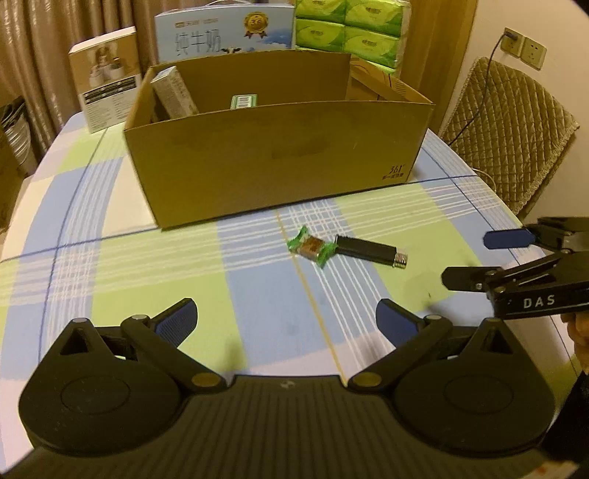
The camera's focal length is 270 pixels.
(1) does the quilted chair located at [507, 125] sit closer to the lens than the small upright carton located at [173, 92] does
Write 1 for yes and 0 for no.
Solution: 0
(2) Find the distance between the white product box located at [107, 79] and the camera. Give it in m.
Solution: 0.365 metres
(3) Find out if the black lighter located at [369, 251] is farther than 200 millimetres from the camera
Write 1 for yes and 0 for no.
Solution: 1
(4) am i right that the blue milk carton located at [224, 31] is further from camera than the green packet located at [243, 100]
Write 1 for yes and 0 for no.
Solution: 1
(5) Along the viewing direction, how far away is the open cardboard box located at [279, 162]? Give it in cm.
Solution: 26.7 centimetres
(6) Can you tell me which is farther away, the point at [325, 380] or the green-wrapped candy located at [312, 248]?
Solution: the green-wrapped candy located at [312, 248]
